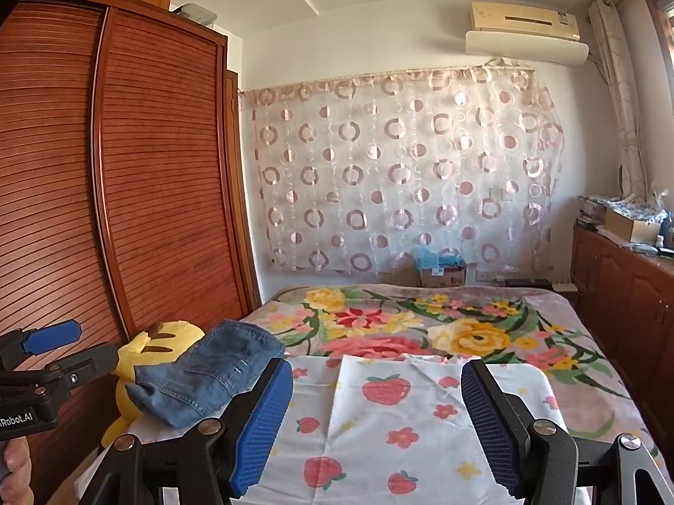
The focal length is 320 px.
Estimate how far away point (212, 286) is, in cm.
116.9
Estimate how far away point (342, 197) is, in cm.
211.9
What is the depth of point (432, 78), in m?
1.761
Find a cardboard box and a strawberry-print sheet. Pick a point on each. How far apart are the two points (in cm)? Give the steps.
Cardboard box: pixel (446, 277), depth ≈ 198.2 cm
Strawberry-print sheet: pixel (378, 497), depth ≈ 29.8 cm
Offset across the image ≈ 52.8 cm
Depth offset = 198.2 - 29.8 = 168.4 cm
Straight-line distance = √(offset across the image² + depth offset²) = √(52.8² + 168.4²) = 176.5 cm
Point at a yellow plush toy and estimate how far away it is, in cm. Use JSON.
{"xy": [169, 340], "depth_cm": 75.8}
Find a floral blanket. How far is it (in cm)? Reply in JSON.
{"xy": [503, 326], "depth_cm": 117.8}
